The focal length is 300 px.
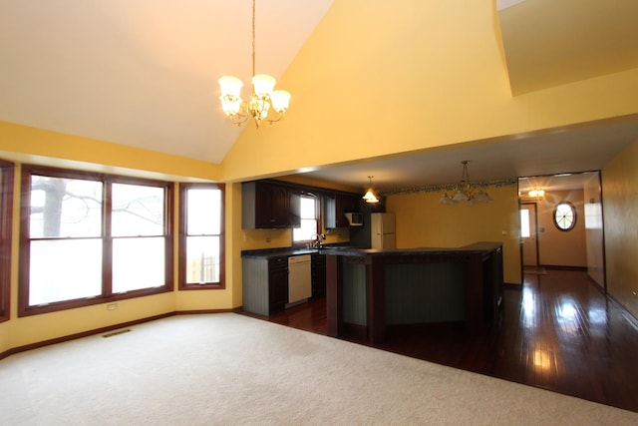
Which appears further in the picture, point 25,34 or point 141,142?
point 141,142

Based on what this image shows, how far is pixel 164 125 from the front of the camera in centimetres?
403

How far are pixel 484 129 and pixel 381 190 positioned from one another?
5.77 metres

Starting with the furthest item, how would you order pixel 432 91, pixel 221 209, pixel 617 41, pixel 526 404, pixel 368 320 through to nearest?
pixel 221 209 → pixel 368 320 → pixel 432 91 → pixel 526 404 → pixel 617 41

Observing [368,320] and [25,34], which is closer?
[25,34]

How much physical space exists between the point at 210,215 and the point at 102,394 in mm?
3033

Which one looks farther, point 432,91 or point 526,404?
point 432,91

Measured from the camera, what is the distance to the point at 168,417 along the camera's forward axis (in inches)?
89.8

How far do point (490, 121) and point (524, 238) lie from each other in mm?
8806

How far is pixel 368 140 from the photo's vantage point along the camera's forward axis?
3439 mm

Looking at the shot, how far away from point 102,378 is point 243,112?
11.8 ft

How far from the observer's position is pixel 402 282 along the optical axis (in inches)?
157

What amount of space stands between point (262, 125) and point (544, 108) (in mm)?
3418

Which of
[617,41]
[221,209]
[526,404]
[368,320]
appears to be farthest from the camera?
[221,209]

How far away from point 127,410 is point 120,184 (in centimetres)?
328

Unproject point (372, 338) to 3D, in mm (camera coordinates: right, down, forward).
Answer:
(662, 1559, 3711)

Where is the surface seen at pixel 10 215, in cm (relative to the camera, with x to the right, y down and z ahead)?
(-364, 4, 352)

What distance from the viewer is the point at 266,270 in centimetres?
489

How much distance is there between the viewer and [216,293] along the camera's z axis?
5102 millimetres

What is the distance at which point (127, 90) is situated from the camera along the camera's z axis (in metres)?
3.44

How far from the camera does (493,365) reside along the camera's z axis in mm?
3033

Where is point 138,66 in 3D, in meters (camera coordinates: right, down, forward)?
(-1.99, -1.61, 3.29)

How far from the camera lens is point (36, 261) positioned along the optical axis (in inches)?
148
